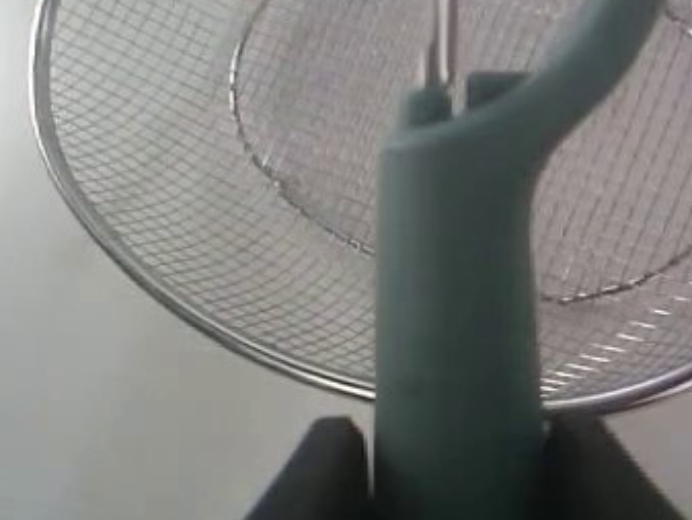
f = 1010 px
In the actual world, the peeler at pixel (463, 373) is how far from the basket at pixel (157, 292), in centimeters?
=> ~25.0 centimeters
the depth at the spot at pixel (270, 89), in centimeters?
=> ~41.8 centimeters
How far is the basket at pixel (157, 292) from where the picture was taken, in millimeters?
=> ~343 millimeters
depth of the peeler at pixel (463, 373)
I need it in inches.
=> ~4.1 inches
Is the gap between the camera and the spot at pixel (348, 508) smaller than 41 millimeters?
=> no
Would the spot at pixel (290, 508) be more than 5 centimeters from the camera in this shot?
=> yes
